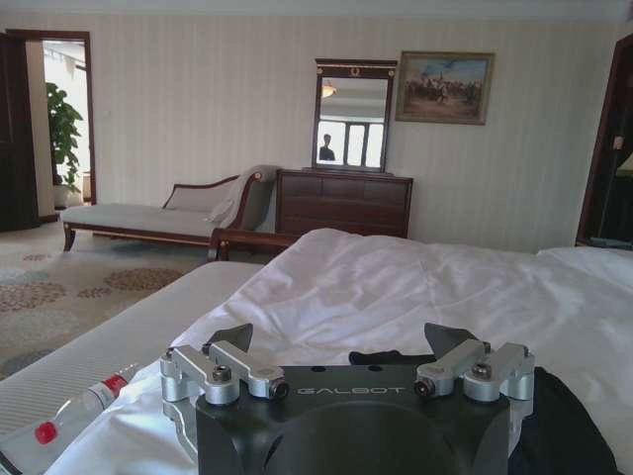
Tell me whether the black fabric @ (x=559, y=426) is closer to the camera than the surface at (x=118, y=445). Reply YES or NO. NO
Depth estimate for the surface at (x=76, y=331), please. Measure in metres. 2.031m
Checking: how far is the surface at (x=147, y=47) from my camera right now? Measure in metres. 3.800m
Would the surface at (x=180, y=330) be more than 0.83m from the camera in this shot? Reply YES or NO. YES
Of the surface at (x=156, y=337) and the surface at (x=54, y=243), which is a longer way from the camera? the surface at (x=54, y=243)
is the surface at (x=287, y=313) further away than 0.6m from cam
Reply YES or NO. YES
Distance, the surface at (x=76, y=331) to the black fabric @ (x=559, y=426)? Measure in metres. 2.219m
